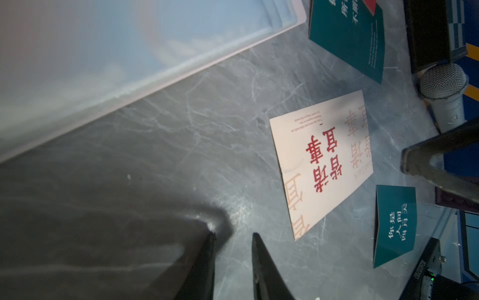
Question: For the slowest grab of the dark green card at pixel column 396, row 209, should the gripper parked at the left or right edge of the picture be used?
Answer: Left.

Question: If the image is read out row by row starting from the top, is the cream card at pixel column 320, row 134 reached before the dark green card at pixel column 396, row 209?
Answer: Yes.

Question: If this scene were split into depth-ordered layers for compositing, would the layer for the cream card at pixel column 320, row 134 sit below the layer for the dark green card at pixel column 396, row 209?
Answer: No.

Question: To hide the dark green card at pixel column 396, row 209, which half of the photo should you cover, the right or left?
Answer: Right.

